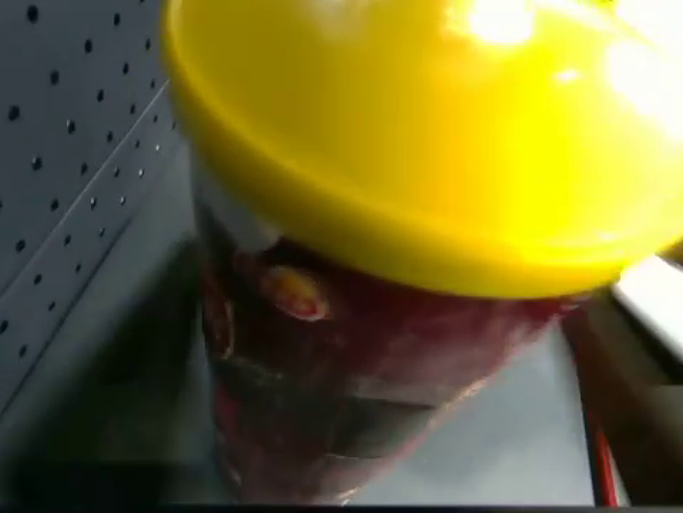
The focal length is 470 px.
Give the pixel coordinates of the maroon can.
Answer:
[457, 143]

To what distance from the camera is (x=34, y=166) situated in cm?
19.2

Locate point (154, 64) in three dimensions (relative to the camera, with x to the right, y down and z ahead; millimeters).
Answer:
(-108, -110, 269)

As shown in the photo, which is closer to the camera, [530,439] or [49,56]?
[49,56]

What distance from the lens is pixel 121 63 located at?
236mm

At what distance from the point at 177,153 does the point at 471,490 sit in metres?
0.274

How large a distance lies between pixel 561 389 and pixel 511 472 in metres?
0.057

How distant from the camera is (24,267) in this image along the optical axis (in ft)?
0.640

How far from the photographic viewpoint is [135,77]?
25.3cm

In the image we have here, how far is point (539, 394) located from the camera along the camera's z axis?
251 mm

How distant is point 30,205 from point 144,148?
0.098 metres

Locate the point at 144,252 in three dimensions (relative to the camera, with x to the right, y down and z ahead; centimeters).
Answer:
(-11.5, -0.2, 27.1)

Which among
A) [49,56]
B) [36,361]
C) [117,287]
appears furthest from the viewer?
[117,287]

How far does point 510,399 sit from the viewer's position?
0.808 ft

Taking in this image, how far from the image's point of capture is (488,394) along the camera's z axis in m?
0.247

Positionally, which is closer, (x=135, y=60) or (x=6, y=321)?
(x=6, y=321)

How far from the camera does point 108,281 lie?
255mm
